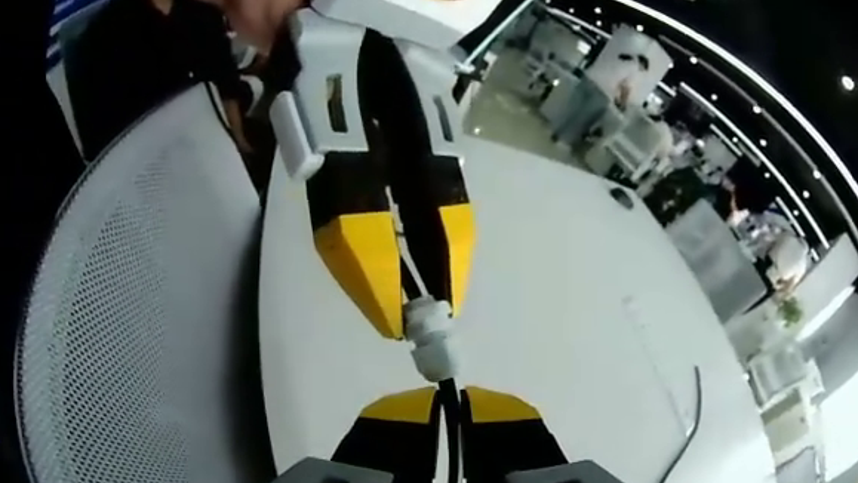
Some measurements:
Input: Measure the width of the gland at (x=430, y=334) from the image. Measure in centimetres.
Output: approximately 1.6 centimeters
